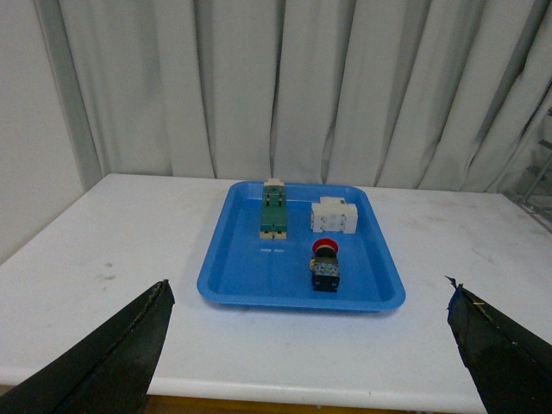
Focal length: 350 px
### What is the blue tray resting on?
A white tabletop

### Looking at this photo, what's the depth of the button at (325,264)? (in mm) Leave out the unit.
462

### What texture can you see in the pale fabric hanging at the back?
The fabric hangs in soft vertical folds.

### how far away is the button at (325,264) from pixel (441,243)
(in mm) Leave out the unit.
244

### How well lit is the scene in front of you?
Bright and evenly lit

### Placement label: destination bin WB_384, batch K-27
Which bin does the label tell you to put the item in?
The label says the item goes in bin WB_384.

